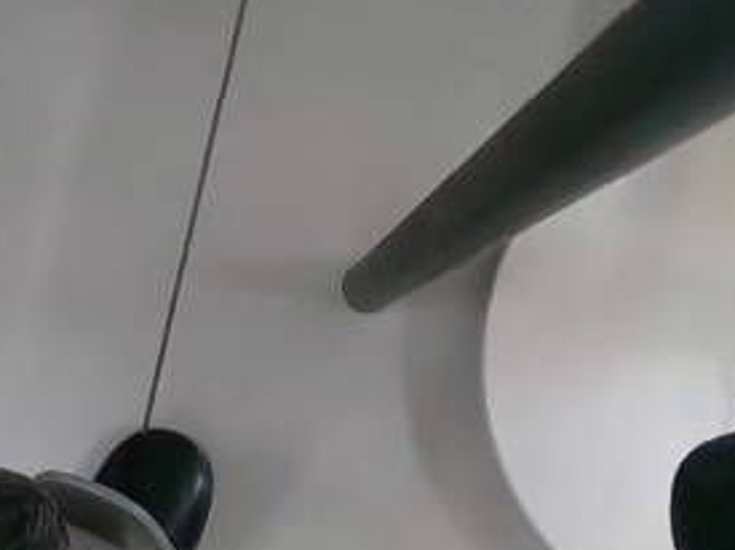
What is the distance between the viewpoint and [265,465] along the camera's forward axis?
62.7 centimetres

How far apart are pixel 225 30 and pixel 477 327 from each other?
9.07 inches

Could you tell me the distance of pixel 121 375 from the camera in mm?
608

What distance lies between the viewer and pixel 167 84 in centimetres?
63.9

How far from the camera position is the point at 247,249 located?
64.6 centimetres

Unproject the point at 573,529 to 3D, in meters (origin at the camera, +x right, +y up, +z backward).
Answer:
(0.117, -0.146, -0.614)

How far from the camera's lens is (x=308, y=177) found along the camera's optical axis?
0.658m

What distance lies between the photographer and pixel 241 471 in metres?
0.625

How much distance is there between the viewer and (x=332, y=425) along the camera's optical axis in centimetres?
63.7

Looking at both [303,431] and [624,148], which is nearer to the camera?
[624,148]

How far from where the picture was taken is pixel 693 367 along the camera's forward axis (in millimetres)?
633

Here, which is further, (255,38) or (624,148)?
(255,38)

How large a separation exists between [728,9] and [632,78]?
0.097 ft

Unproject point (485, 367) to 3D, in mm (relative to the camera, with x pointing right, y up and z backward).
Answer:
(66, -53, -621)

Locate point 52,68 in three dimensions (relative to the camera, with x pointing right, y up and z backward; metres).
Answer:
(-0.184, 0.120, -0.631)

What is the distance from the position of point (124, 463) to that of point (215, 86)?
0.744 ft

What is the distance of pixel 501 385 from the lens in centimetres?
62.1

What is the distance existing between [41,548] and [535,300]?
21.72 inches

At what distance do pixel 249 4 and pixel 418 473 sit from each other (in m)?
0.301

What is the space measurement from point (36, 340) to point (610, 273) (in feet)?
1.087
